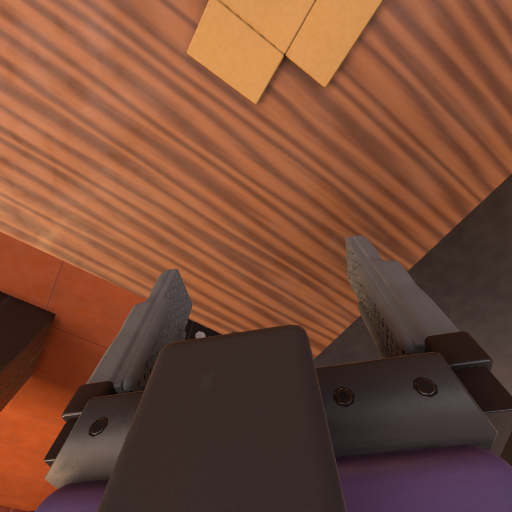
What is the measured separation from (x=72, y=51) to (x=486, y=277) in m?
0.918

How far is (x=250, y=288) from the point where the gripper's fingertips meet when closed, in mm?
237

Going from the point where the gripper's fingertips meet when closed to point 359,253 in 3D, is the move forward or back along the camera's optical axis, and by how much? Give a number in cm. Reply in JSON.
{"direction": "back", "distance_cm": 2.9}

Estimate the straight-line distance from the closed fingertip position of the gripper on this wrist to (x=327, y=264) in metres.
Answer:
0.236

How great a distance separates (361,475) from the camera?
0.159 feet

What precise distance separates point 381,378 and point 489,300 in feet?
2.957

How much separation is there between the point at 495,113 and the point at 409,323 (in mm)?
334

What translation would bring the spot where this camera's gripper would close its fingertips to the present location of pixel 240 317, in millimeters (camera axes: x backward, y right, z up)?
(-260, -28, -85)

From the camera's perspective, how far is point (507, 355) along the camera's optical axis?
0.830 meters

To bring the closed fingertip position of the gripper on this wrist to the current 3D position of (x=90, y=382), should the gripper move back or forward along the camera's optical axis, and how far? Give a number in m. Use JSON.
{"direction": "back", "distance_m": 0.064}

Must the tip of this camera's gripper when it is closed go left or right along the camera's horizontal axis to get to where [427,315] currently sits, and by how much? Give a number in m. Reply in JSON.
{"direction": "right", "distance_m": 0.052}

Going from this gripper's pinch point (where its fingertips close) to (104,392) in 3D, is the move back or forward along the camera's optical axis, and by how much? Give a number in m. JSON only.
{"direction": "back", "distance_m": 0.070}

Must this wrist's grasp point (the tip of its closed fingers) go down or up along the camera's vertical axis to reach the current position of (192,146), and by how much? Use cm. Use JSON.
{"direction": "up", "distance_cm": 13.2}

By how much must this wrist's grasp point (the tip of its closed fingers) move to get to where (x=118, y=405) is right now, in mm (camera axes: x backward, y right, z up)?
(86, -41, -30)

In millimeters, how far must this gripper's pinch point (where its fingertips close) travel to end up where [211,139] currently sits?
204

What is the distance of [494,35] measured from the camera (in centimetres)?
25.6

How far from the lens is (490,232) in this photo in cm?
63.5

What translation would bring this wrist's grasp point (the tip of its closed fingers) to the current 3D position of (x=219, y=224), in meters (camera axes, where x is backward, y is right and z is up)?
(-0.187, -0.051, 0.050)

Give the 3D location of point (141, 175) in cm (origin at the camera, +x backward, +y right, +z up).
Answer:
(-31.6, -13.4, 9.4)

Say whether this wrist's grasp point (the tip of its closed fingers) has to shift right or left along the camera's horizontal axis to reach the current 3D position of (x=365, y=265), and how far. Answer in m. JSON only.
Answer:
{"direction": "right", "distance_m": 0.044}
